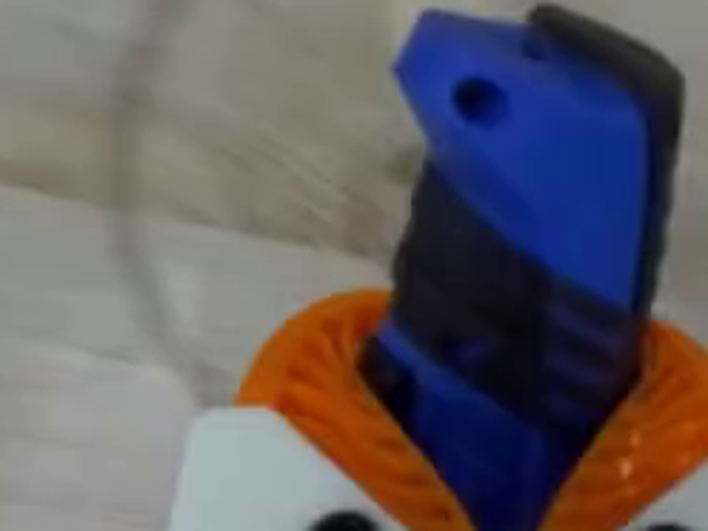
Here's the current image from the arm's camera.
Question: Taking 13 cm as the threshold, is the spot at x=612, y=18 beyond it from the camera? Return a boolean.
Answer: True

Question: distance from camera to the spot at x=698, y=312? Tell me briefly.
Answer: The spot at x=698, y=312 sits about 32.4 cm away.

Question: Can you tell how far the spot at x=629, y=12 is from the camera? Tell me briefly.
Answer: Maybe 29.5 cm.

Question: I'd like to know the distance between the spot at x=118, y=55 and the spot at x=15, y=278. Tell me briefly.
Answer: ~7.5 cm

Question: What is the distance between the camera and the spot at x=255, y=55? Tell me briefly.
Answer: Approximately 30.2 cm.

Question: Looking at this photo, what's the depth of the spot at x=306, y=7? Tell me briefly.
Answer: The camera is 29.7 cm from the spot at x=306, y=7.

Question: At what distance from the camera does the spot at x=15, y=278 appear? Tell me briefly.
Answer: About 32.5 cm.

Question: How far from the camera would you say the spot at x=118, y=55 is? Tell me briefly.
Answer: About 30.3 cm from the camera.

